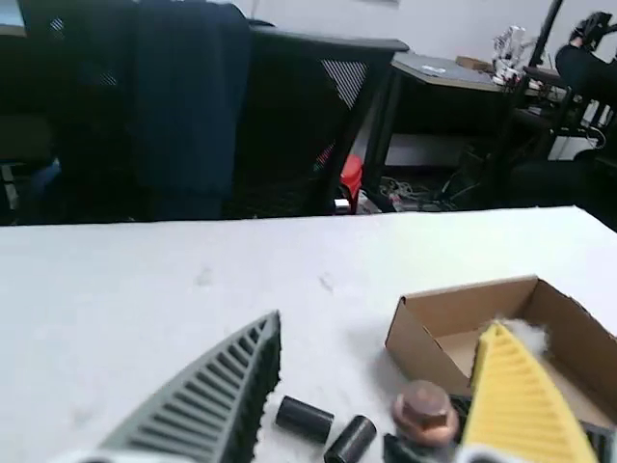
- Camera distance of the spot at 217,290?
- Roughly 447mm.
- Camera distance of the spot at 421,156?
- Roughly 2619mm.
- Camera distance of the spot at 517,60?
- Roughly 2098mm.
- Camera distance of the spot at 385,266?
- Roughly 542mm.
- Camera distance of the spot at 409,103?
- Roughly 2325mm.
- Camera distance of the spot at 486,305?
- Roughly 456mm.
